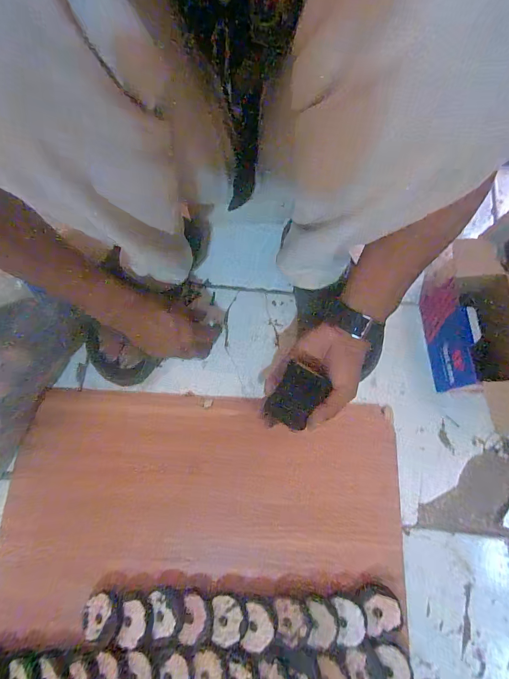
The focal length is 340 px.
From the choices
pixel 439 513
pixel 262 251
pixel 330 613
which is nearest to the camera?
pixel 330 613

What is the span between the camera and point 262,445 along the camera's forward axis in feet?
1.452

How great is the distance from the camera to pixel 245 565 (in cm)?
39.2

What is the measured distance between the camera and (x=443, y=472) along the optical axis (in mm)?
442

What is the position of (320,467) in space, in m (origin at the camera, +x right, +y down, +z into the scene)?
(0.085, 0.165, 0.433)

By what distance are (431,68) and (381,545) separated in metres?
0.452

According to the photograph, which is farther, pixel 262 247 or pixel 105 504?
pixel 262 247

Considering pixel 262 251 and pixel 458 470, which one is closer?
pixel 458 470

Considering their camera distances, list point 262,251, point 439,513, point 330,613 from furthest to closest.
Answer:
point 262,251
point 439,513
point 330,613

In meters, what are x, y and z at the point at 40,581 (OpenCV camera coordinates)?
(-0.255, 0.288, 0.399)

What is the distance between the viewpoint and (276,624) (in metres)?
0.367

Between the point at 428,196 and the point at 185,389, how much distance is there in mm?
372

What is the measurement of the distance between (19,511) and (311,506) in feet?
1.202

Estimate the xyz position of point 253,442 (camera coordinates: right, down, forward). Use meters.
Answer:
(-0.002, 0.138, 0.446)

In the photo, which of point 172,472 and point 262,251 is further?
point 262,251

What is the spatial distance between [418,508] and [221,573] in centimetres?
25.8

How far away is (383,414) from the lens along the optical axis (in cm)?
45.8

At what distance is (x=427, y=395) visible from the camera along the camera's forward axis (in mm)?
470

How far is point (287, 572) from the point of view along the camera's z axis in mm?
388

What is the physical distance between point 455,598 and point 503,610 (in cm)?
5.6

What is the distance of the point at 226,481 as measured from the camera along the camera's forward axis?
431 millimetres

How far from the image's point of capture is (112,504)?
0.431 metres

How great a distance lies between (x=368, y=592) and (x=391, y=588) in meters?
0.028
